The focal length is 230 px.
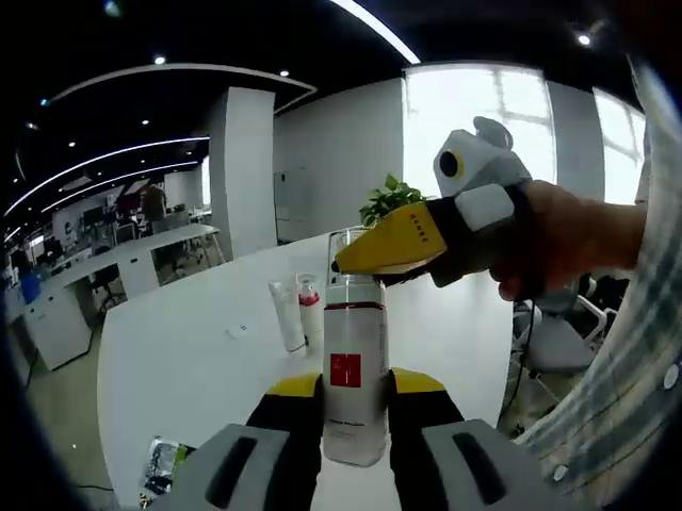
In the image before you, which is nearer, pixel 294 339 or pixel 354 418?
pixel 354 418

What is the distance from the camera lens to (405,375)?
0.315 feet

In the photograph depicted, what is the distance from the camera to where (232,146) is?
210.2cm

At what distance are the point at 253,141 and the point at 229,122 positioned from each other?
0.416 metres

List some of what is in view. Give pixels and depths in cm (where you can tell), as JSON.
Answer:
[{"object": "packet", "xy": [162, 463]}, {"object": "white table", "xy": [192, 341], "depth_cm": 44.9}, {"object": "red band", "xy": [309, 301]}, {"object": "white tube", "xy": [288, 316], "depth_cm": 38.4}]

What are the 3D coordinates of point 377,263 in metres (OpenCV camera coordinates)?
(0.011, -0.003, 0.093)

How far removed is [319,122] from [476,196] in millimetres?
3476

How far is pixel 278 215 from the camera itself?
376.5 centimetres

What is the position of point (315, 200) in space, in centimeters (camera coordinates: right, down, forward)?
(-52.7, -103.6, 323.2)

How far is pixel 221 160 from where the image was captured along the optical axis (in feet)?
7.053

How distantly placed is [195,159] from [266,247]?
4.442 meters

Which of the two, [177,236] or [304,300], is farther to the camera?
[177,236]

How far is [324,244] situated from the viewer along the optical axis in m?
1.255

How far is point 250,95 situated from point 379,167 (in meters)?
1.949

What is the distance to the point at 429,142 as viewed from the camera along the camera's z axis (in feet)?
6.993

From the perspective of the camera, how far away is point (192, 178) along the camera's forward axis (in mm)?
4647

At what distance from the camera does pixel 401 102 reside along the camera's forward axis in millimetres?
2110

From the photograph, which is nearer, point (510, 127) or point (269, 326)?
point (269, 326)
